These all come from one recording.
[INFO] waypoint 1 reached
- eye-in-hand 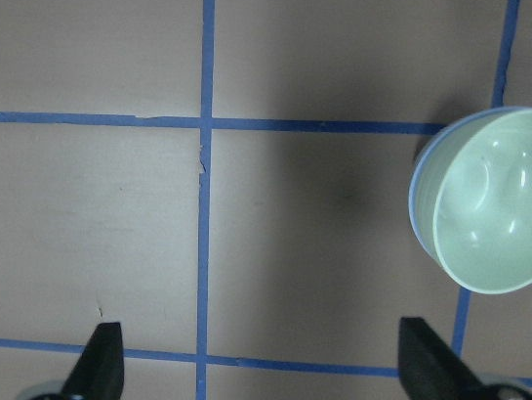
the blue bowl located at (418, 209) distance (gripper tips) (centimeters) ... 21.6
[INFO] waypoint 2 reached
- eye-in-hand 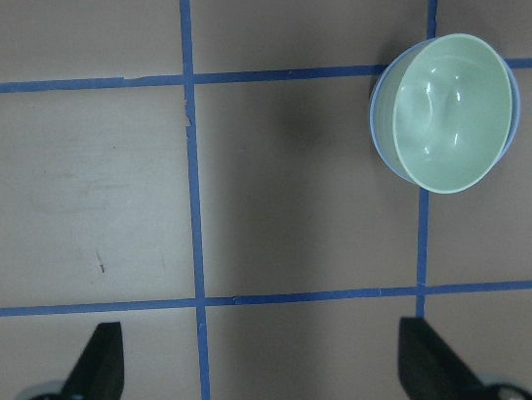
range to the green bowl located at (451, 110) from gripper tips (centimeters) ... 37.0
